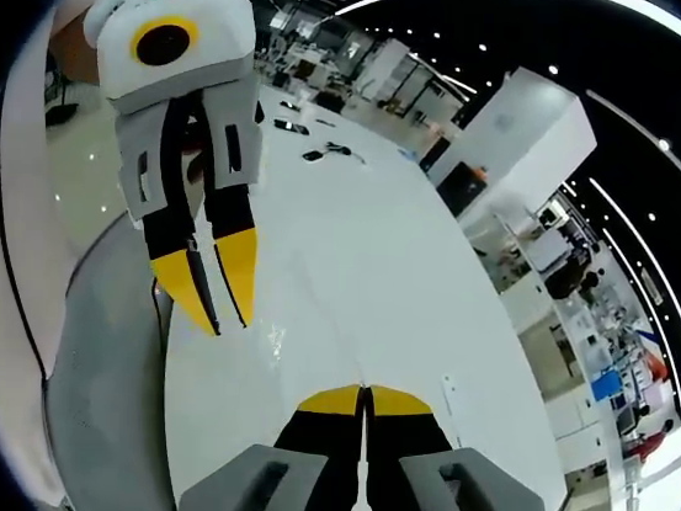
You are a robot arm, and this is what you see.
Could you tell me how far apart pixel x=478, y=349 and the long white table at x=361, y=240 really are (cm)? It's about 50.0 cm.
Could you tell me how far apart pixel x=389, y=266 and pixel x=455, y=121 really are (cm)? It's about 332.8 cm.
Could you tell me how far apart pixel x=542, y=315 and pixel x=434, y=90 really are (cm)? It's about 552.7 cm.
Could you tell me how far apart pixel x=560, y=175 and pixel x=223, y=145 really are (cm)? It's about 367.7 cm.
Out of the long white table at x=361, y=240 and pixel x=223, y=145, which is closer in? Pretty sure it's pixel x=223, y=145.
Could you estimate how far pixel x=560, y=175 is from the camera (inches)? Pixel x=560, y=175 sits about 89.5 in away.
